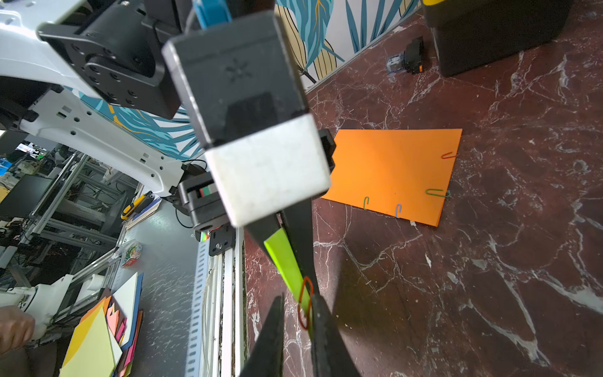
> Could you figure out which of the orange sheet at (392, 170) and the surface at (447, 248) is farther away?
the orange sheet at (392, 170)
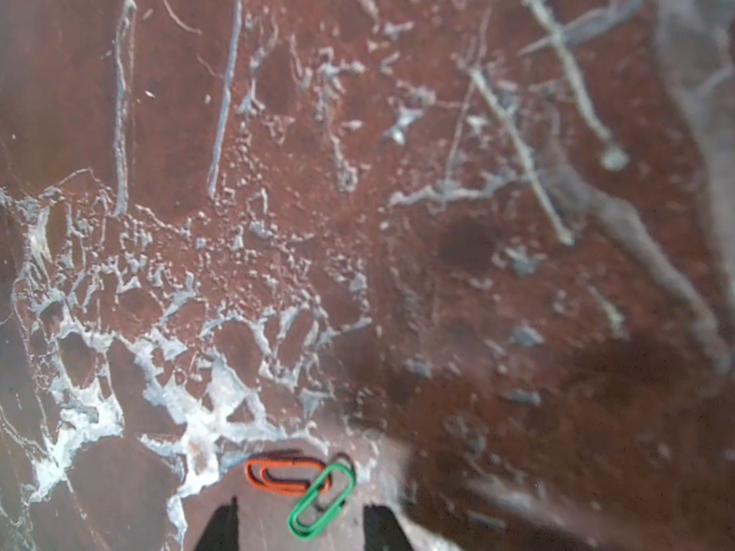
> Could you figure out which of the red paperclip at (276, 472) and the surface at (73, 393) is farther away?
the surface at (73, 393)
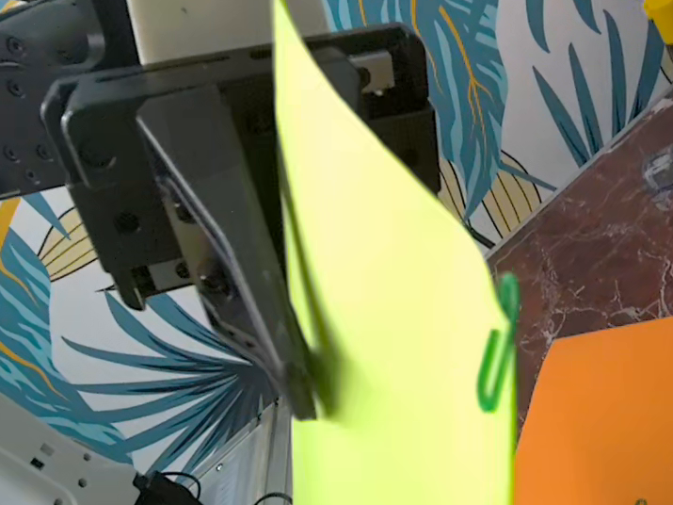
> Could you figure out which of the surface at (620, 108) and the surface at (39, 460) is farther away?
the surface at (620, 108)
